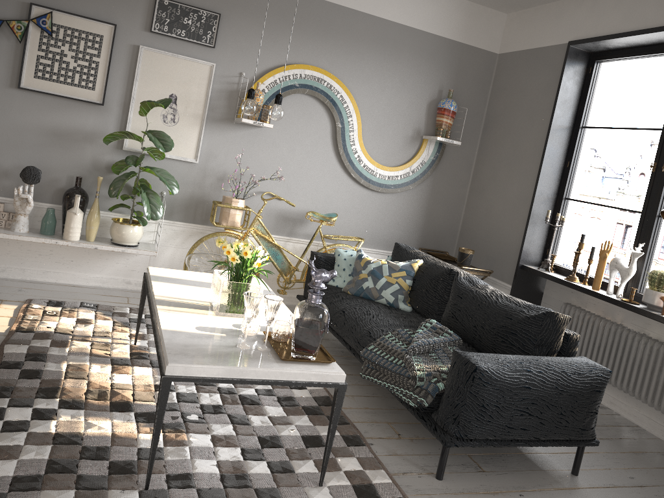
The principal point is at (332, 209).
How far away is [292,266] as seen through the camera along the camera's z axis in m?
4.81

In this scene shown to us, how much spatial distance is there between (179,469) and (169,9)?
3.37 m

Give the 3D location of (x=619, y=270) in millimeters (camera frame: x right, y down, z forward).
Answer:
(1964, 412, 3918)

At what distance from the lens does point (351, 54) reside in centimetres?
496

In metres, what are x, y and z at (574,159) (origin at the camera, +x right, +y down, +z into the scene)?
(1.97, -0.41, 4.66)

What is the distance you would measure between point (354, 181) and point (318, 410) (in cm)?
249

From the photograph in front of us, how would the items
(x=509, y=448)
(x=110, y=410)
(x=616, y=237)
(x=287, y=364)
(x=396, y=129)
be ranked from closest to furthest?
(x=287, y=364), (x=110, y=410), (x=509, y=448), (x=396, y=129), (x=616, y=237)

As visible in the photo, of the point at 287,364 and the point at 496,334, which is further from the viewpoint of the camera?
the point at 496,334

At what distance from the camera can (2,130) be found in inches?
163

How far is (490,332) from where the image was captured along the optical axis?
319 centimetres

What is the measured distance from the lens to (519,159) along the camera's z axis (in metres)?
4.96

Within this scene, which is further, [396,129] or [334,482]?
[396,129]

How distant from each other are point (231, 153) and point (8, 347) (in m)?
2.24

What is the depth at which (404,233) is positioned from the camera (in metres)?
5.41

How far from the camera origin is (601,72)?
4.72m

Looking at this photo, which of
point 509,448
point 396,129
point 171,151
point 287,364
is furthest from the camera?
point 396,129

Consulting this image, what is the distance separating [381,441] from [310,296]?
3.34 feet

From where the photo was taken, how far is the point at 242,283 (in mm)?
2728

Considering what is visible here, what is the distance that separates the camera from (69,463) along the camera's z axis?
7.09 ft

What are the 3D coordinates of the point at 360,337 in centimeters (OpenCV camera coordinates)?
(17, 77, 346)

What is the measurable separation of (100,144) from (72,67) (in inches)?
23.0

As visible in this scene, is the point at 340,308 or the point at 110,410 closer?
the point at 110,410

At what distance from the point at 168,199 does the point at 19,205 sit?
1.05 metres
